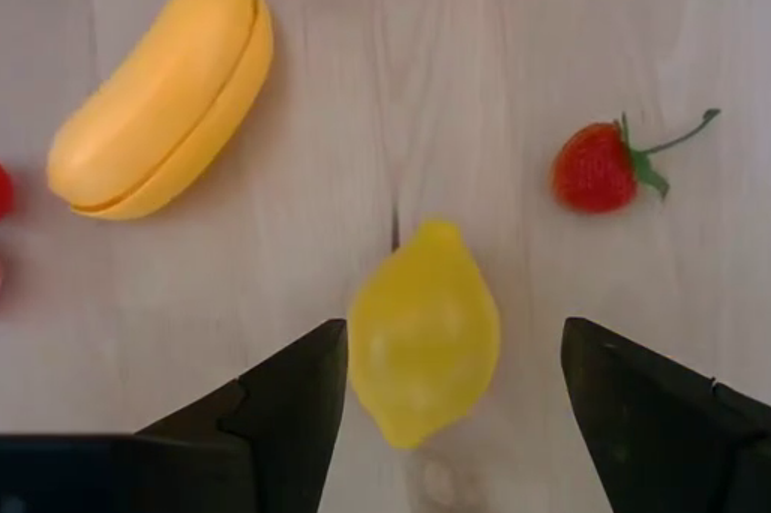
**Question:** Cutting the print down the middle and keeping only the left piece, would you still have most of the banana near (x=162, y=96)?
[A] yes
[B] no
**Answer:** [A]

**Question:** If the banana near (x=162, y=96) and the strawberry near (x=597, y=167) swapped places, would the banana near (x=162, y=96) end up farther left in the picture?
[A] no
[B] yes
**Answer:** [A]

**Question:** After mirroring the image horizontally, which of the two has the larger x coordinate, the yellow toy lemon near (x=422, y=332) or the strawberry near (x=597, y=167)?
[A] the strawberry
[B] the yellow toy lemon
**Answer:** [B]

